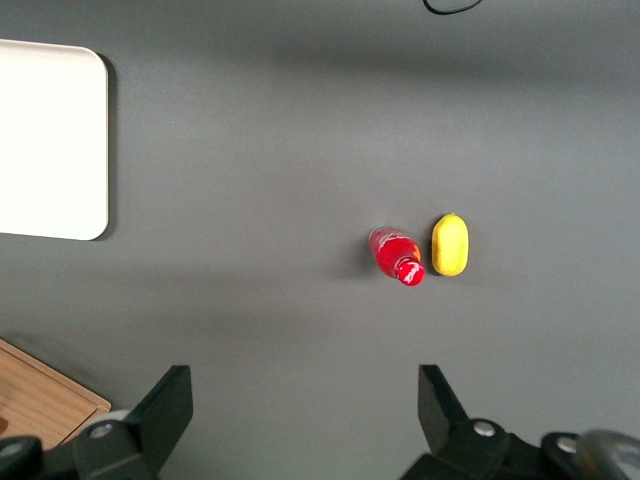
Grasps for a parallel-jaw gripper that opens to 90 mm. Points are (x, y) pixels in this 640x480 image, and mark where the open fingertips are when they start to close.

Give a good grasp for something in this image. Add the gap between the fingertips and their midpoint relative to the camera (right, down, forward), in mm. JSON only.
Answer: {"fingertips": [[424, 265], [466, 222]], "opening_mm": 84, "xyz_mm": [170, 5, 544]}

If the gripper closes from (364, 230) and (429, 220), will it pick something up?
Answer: No

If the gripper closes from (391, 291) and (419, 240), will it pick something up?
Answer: Yes

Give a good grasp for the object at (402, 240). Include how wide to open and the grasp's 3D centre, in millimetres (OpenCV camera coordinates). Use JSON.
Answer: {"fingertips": [[372, 269], [436, 255]], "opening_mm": 69, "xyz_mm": [85, 24, 413]}

